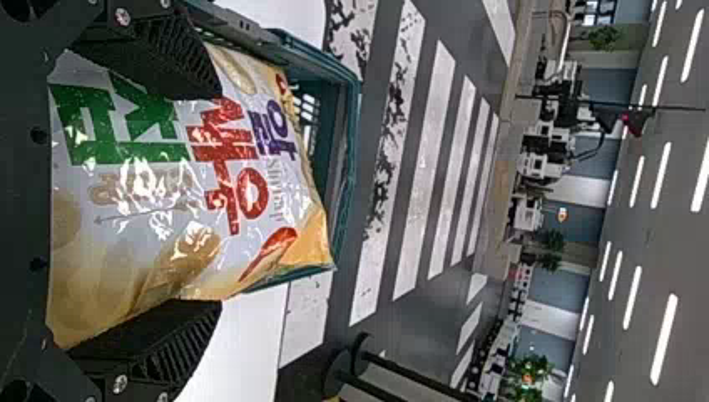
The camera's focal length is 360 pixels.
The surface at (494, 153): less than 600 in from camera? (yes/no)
Yes

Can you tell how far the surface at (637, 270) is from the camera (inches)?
274.0 in

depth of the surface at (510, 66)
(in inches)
229.8 in

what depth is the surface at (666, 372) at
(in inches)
181.0 in

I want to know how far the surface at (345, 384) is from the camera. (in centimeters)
259.7 cm

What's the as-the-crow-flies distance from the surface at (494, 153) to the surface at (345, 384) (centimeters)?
465.7 cm

